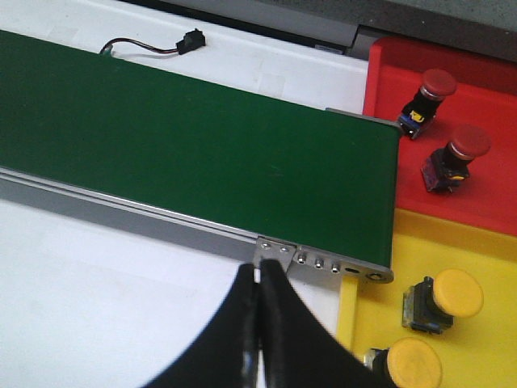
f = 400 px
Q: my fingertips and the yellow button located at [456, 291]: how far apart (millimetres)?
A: 247
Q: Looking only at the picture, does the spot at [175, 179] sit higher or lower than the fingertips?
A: higher
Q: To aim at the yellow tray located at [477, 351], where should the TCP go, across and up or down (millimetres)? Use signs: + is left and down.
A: (-193, 194)
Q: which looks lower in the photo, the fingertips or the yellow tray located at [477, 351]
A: the yellow tray located at [477, 351]
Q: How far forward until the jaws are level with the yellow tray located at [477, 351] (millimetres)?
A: 187
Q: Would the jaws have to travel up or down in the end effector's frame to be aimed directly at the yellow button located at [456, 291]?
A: down
